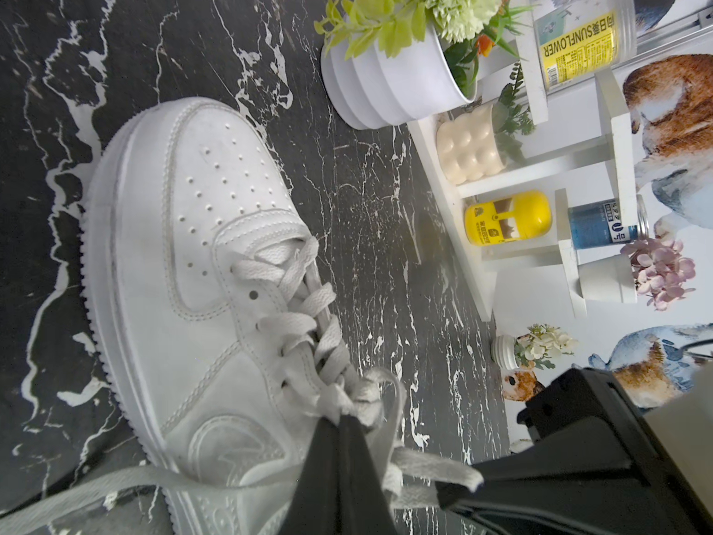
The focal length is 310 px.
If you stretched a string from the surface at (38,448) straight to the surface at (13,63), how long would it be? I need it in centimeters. about 15.4 centimeters
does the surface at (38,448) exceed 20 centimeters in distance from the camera no
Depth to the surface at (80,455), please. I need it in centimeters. about 13.1 centimeters
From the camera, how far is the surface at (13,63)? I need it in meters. about 0.124 meters
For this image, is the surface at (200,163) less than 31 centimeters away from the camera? yes
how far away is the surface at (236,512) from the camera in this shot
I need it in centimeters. about 11.8 centimeters
